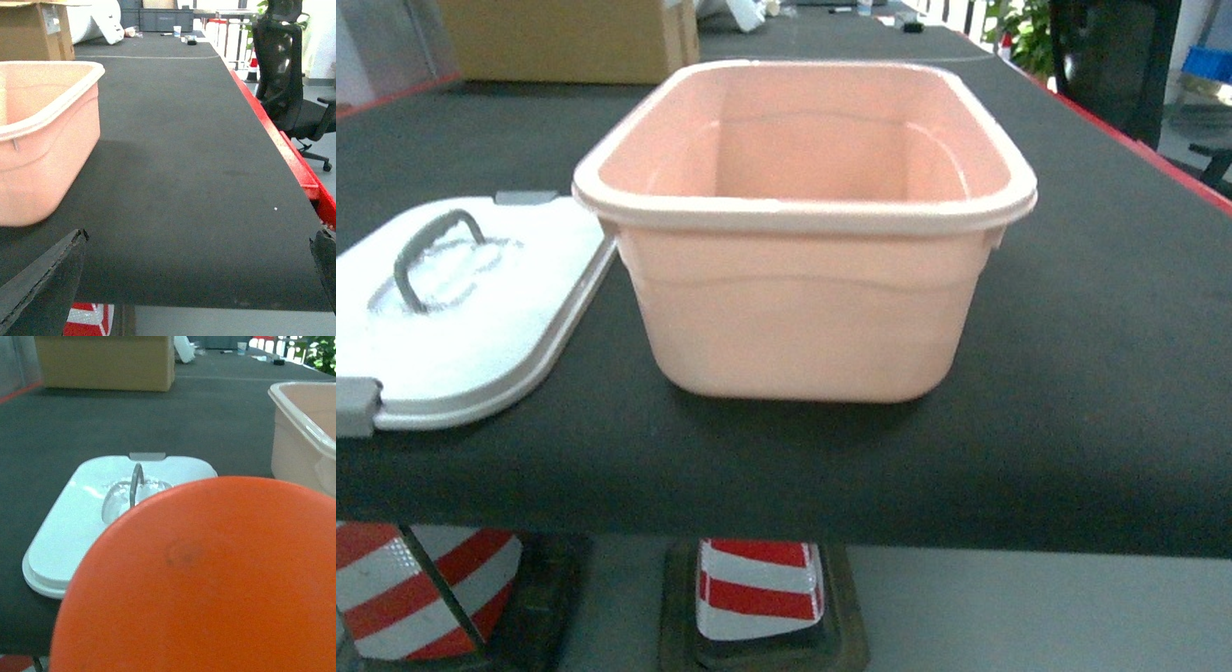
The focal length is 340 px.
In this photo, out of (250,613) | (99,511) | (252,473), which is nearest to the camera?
(250,613)

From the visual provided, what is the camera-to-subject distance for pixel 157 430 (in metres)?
0.823

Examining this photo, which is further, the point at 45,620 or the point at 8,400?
the point at 8,400

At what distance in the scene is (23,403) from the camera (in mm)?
1042

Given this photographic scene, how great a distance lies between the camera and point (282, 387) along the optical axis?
49.9cm

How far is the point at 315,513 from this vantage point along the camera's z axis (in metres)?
0.081

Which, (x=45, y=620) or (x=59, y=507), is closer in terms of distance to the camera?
(x=45, y=620)

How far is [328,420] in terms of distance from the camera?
531mm

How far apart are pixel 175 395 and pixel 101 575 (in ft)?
3.824

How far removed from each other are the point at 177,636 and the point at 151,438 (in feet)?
2.378

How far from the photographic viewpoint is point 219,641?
62 mm

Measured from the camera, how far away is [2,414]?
92.5cm

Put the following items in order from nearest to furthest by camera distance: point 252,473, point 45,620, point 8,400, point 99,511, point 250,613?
point 250,613
point 45,620
point 99,511
point 252,473
point 8,400

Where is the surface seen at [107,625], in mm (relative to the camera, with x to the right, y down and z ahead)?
(-12, 24, 65)

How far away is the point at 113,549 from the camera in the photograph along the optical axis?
3.00 inches

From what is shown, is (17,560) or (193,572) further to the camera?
(17,560)

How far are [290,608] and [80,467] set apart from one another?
1.808ft

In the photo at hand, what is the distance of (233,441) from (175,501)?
2.283 ft

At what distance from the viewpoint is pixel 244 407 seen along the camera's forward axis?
1.033 m

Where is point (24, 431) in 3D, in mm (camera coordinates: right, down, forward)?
(-335, -169, 801)

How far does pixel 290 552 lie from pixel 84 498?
0.440 metres

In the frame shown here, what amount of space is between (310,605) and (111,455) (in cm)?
63.0

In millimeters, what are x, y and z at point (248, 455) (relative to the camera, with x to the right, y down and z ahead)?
(162, -97, 671)
